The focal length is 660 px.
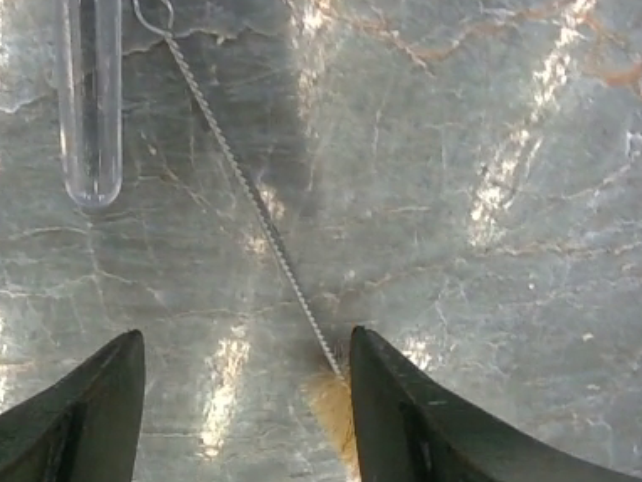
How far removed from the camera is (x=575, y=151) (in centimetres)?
17.2

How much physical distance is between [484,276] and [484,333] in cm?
2.3

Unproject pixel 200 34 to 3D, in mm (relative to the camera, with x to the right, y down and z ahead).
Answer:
(-25, -42, 134)

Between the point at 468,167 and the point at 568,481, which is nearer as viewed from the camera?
the point at 568,481

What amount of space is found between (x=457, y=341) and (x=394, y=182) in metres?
0.063

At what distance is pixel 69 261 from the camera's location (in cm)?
15.8

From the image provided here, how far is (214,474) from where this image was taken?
216mm

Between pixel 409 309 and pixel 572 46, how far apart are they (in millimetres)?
79

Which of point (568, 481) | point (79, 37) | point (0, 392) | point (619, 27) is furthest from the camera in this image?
point (0, 392)

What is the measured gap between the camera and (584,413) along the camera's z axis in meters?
0.238

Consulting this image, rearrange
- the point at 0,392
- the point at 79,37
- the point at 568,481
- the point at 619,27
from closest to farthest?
the point at 568,481 < the point at 79,37 < the point at 619,27 < the point at 0,392

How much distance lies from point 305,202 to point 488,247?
55mm

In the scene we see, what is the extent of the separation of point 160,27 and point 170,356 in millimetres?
92

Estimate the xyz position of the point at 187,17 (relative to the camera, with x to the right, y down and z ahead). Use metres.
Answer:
(-0.027, -0.045, 0.132)

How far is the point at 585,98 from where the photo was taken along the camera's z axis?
0.164 meters

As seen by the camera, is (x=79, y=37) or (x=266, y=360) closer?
(x=79, y=37)

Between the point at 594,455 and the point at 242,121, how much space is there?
19.4 centimetres

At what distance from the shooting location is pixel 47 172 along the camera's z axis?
5.64 inches

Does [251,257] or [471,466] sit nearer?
[471,466]

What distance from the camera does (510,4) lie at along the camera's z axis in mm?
146

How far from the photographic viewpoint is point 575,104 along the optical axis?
16.4 cm

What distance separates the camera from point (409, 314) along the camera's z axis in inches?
7.57

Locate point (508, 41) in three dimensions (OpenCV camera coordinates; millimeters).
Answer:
(41, -44, 151)
